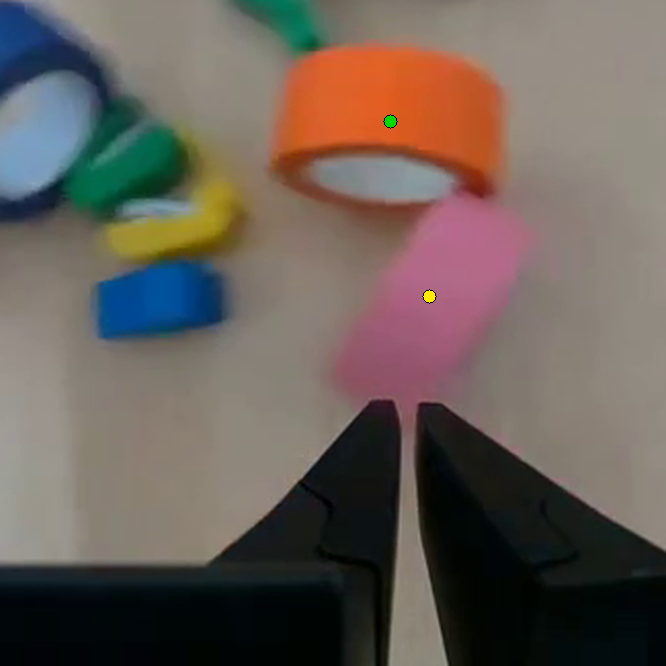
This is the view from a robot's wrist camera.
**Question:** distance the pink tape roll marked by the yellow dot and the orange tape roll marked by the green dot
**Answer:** ~0.04 m

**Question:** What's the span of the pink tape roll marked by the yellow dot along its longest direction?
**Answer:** ~0.06 m

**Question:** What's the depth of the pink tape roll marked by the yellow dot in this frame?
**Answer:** ~0.15 m

